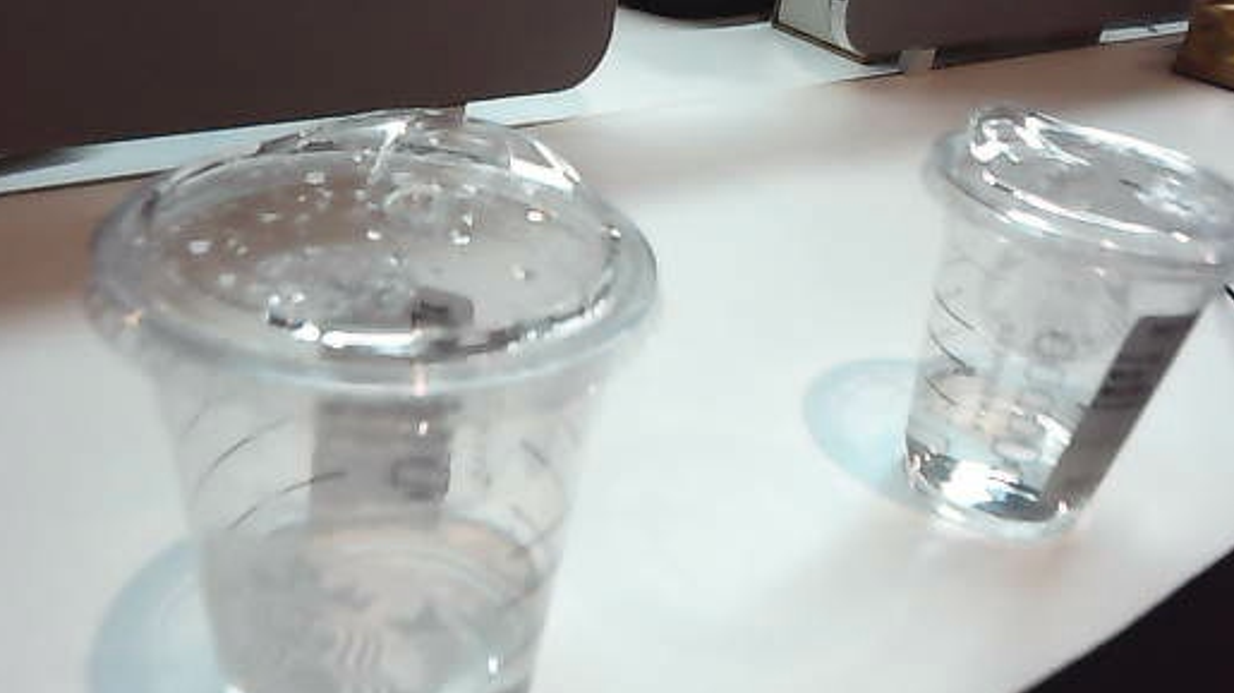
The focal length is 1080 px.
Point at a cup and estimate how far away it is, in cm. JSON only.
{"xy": [1089, 245], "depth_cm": 28.2}
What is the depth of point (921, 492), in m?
0.360
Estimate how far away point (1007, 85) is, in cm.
81.6
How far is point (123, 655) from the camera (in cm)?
26.0
